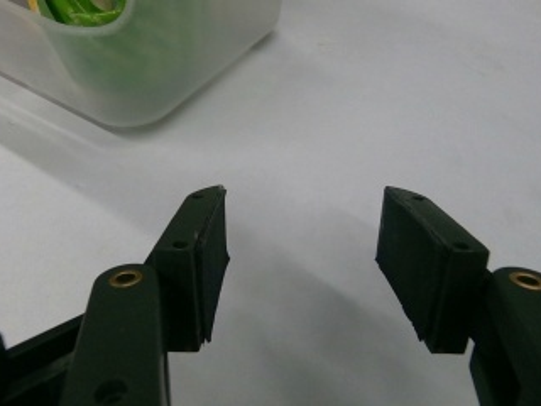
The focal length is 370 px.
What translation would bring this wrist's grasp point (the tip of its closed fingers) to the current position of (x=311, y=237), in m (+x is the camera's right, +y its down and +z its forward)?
(0.006, 0.006, 0.021)

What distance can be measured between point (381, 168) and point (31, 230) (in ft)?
0.449

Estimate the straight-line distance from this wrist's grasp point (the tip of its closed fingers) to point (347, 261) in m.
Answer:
0.027

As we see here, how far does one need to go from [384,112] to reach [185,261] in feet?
0.469

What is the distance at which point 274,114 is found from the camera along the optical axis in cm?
17.5

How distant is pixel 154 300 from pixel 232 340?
0.180 ft

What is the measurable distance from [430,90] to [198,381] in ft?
0.576

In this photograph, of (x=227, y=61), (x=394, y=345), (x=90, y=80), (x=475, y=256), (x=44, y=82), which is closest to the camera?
(x=475, y=256)

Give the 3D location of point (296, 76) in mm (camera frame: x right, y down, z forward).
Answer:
(14, -67, 194)

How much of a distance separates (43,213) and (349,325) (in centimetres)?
11.5

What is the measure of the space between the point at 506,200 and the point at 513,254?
2.6 cm

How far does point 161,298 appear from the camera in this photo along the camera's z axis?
6.5 centimetres

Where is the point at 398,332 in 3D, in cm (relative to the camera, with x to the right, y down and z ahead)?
(4.0, 4.0, 11.3)

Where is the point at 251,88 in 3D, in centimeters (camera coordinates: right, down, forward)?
(-1.0, -5.8, 18.6)

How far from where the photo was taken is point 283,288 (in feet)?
0.397

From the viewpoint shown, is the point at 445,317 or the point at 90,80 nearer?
the point at 445,317

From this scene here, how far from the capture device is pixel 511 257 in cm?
13.2

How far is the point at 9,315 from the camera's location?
112 millimetres

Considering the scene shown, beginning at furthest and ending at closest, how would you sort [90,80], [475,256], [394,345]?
[90,80], [394,345], [475,256]

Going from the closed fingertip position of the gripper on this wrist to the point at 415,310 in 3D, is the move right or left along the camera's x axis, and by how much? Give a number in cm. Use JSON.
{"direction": "right", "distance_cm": 2.3}

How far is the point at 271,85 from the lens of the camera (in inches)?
7.45

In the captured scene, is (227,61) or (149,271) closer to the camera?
(149,271)

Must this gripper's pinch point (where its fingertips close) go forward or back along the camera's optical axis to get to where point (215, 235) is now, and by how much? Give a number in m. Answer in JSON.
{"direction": "back", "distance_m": 0.026}

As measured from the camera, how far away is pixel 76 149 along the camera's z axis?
15.6 centimetres

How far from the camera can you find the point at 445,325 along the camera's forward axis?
0.243ft

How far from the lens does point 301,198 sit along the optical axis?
0.144 m
